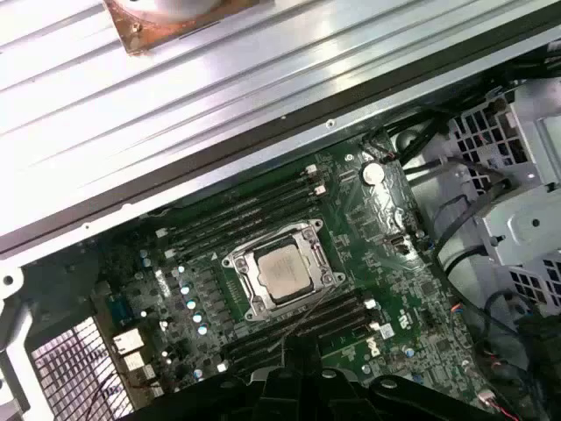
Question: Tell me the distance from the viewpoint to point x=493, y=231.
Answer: 256 mm.

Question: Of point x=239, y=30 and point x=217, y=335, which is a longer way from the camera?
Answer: Point x=217, y=335.

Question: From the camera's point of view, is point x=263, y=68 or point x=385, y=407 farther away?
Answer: Point x=263, y=68.

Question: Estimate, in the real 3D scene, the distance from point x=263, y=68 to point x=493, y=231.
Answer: 202 mm.

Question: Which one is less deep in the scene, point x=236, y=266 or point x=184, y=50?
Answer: Point x=184, y=50.

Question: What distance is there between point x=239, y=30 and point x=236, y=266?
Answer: 203 mm.

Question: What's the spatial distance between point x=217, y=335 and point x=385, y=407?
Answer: 264 mm.

